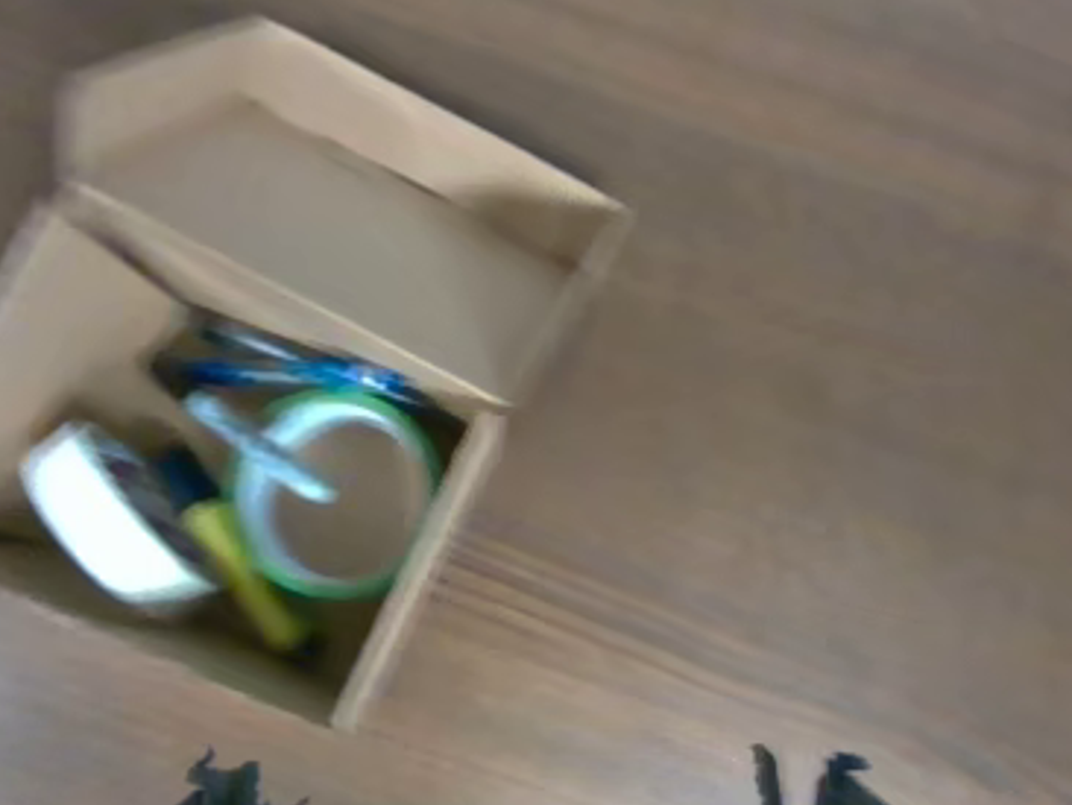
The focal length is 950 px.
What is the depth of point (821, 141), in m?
0.495
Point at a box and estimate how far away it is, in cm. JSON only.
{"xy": [282, 197], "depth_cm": 41.7}
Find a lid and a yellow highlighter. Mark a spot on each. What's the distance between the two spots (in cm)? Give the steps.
Lid: at (385, 226), depth ≈ 43.1 cm
Yellow highlighter: at (209, 522), depth ≈ 43.2 cm
Difference across the image ≈ 15.6 cm
Depth difference = 43.2 - 43.1 = 0.1 cm
Straight-line distance = √(difference across the image² + depth difference²) = √(15.6² + 0.1²) = 15.6 cm
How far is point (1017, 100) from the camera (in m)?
0.505
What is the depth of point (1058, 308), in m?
0.494
